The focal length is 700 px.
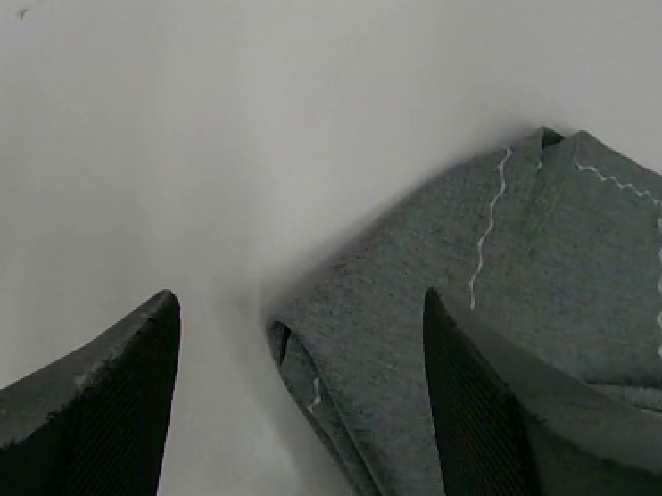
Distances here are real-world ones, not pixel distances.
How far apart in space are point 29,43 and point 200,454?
19.0 cm

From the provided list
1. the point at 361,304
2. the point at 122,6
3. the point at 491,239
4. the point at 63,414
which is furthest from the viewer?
the point at 491,239

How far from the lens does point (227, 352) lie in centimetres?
31.8

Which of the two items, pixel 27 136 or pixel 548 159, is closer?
pixel 27 136

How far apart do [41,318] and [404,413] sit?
17.9 cm

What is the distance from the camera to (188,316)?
0.31 meters

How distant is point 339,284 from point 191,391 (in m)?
0.09

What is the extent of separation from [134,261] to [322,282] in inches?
3.65

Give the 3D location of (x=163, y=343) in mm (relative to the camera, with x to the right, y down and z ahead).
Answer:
(-31, 17, 128)

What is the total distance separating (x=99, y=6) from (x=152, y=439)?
9.55 inches

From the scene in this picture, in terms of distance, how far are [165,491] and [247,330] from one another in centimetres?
7.7

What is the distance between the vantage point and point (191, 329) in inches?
12.22

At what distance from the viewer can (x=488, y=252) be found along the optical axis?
414 mm

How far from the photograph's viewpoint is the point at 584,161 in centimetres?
47.4

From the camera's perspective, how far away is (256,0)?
35.0 centimetres

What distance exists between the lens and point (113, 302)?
293mm

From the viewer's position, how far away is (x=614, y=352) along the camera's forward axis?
46.7cm

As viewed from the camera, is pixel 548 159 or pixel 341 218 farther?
pixel 548 159

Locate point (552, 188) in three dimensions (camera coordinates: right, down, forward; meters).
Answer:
(0.142, -0.039, 0.453)

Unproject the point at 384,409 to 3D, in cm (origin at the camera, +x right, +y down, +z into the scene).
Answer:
(2.6, 7.9, 34.8)

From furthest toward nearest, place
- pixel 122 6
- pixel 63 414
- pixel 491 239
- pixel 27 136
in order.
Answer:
pixel 491 239 → pixel 122 6 → pixel 27 136 → pixel 63 414

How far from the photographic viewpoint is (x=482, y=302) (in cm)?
40.6
